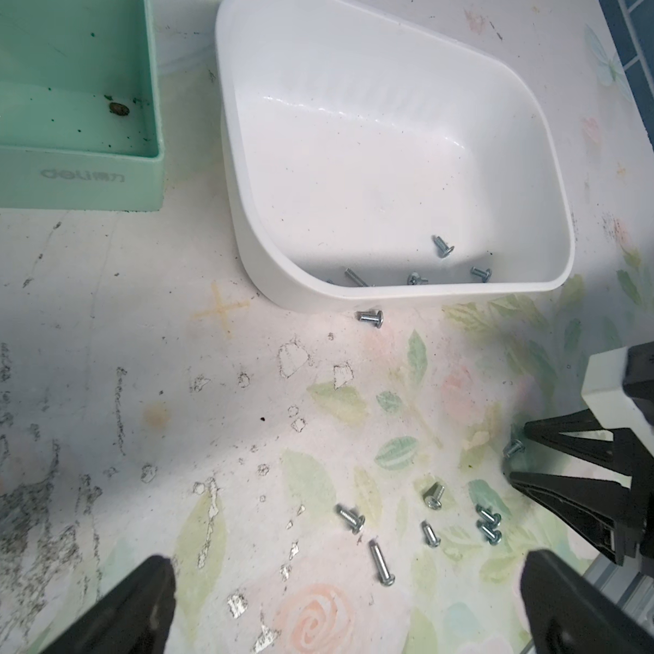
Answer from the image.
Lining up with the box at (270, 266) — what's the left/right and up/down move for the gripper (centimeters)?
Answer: Left 3.9 cm, then up 4.1 cm
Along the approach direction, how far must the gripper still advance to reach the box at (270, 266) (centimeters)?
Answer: Approximately 11.0 cm
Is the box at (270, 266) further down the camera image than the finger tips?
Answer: No
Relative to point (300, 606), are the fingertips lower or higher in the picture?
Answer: Higher
